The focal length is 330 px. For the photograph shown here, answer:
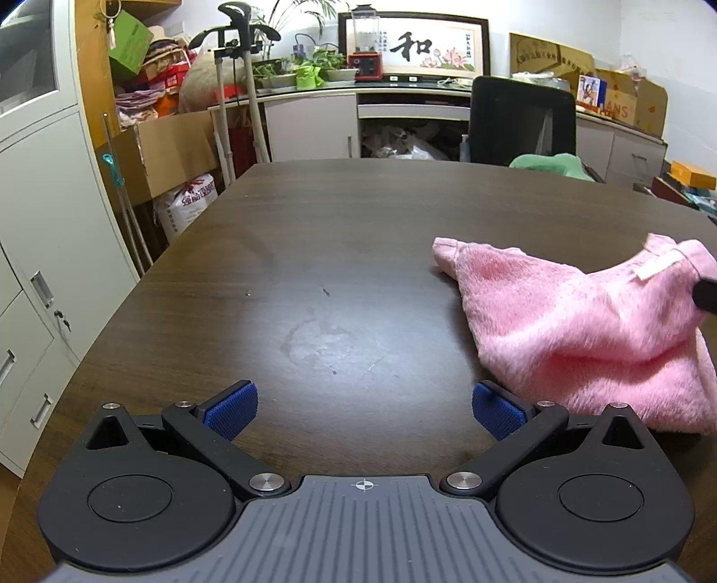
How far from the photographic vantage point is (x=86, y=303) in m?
0.781

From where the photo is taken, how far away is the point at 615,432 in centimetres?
7.5

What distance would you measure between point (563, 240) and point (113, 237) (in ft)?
4.062

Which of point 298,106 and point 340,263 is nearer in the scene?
point 340,263

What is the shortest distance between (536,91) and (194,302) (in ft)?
4.614

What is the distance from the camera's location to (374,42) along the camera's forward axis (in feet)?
4.510

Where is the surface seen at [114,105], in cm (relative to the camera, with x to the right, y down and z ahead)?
(-125.8, -98.2, 107.8)

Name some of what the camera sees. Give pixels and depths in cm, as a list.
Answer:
- bare bench [314, 251]: 29.9 cm

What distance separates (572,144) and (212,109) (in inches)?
65.12

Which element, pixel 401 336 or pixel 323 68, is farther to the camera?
pixel 323 68

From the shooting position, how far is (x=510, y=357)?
0.531 ft

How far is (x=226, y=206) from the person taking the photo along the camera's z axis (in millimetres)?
398

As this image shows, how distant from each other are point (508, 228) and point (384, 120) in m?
1.389

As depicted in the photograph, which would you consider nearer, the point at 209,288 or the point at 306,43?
the point at 209,288

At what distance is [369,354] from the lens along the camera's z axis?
20.5cm

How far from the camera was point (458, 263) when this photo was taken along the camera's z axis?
227 mm

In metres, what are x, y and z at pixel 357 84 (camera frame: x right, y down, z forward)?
(-0.045, -1.082, 1.408)

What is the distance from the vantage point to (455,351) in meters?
0.204
